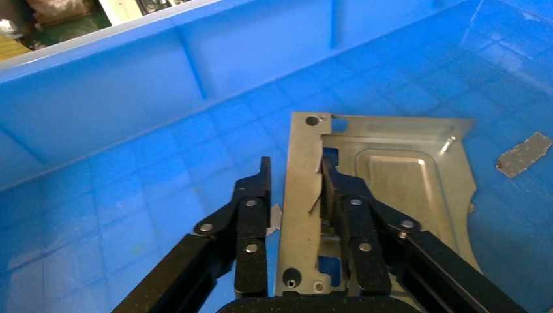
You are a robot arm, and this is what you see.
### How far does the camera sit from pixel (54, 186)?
9.6 in

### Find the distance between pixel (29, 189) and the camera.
9.6 in

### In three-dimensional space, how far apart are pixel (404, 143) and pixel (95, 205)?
10.1 in

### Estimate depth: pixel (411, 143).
9.0 in

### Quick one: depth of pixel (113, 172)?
9.8 in

